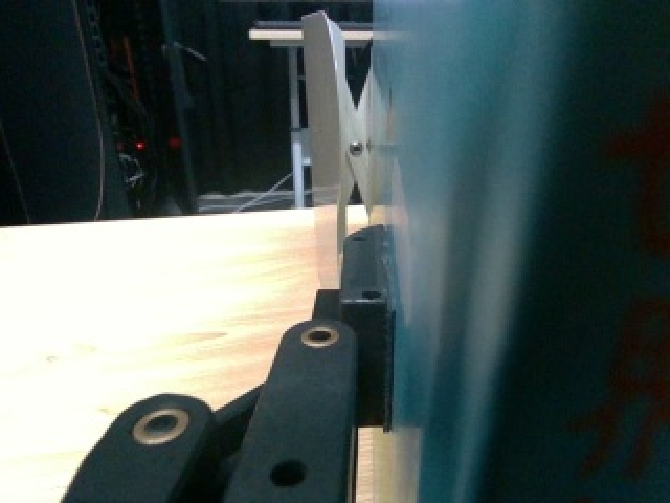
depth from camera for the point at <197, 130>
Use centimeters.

193.9cm

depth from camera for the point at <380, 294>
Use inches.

3.7in

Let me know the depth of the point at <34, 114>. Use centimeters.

109.3cm

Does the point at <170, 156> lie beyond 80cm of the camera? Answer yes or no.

yes

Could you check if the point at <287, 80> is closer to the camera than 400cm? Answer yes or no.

yes

